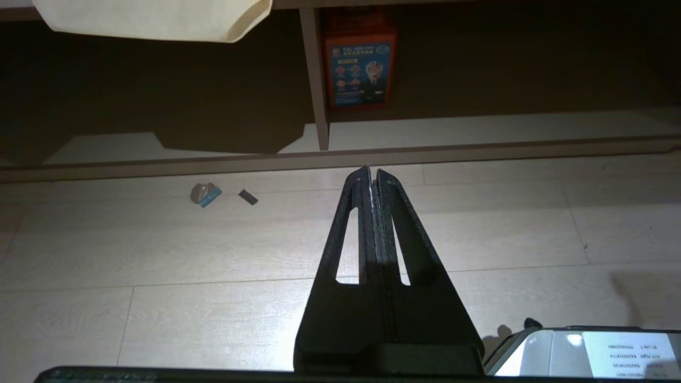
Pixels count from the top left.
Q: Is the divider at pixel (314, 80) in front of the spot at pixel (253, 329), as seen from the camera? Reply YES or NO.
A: YES.
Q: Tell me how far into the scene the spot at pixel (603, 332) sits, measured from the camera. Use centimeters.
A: Around 41.6 centimeters.
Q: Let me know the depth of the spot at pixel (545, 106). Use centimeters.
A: About 77.3 centimeters.
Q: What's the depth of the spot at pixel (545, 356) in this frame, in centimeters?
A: 40.8 centimeters or so.
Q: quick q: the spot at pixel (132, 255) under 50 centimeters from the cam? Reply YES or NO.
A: NO.
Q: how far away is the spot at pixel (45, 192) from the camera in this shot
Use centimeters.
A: I'd estimate 79.3 centimeters.
